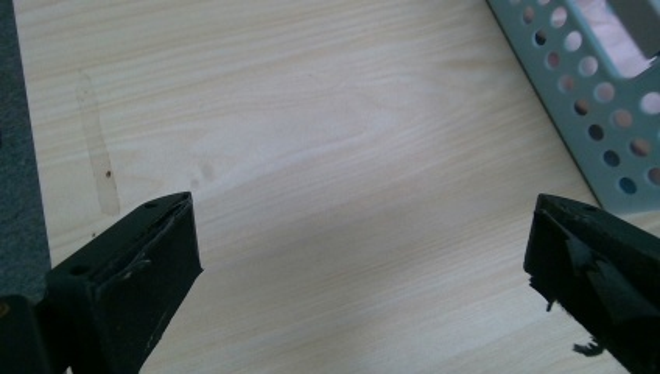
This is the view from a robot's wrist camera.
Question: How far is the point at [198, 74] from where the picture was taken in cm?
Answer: Depth: 19.6 cm.

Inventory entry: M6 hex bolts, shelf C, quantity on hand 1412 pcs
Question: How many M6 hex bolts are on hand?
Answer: 1412 pcs

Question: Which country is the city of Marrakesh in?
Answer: Marrakesh is in Morocco.

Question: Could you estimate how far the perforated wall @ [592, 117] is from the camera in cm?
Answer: 17.2 cm from the camera.

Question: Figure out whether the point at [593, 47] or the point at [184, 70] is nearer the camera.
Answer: Going with the point at [593, 47].

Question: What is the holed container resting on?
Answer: The holed container is resting on a pale wood-grain surface.

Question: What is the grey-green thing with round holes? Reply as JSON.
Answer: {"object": "plastic basket"}

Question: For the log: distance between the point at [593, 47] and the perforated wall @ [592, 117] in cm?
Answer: 3.5 cm or so.

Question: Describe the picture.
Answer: A robot gripper's two black fingers reach over a pale wood-grain surface, with part of a perforated plastic basket in the top right corner.

